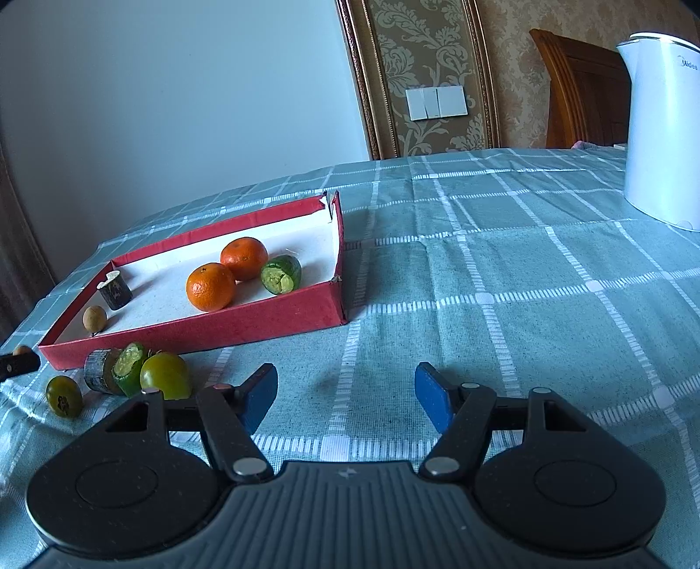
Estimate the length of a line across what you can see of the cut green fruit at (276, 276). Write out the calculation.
True size: about 3.4 cm
Opposite edges: (261, 281), (301, 268)
Size in pixels = sqrt((301 - 261)^2 + (281 - 268)^2) = 42 px
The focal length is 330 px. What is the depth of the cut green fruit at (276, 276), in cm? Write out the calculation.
Distance = focal length * true size / size in pixels = 330 * 3.4 / 42 = 26.7 cm
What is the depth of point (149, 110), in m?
0.72
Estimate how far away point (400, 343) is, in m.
0.19
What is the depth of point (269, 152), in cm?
84.9
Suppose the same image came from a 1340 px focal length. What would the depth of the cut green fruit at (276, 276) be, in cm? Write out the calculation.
Distance = focal length * true size / size in pixels = 1340 * 3.4 / 42 = 108.5 cm
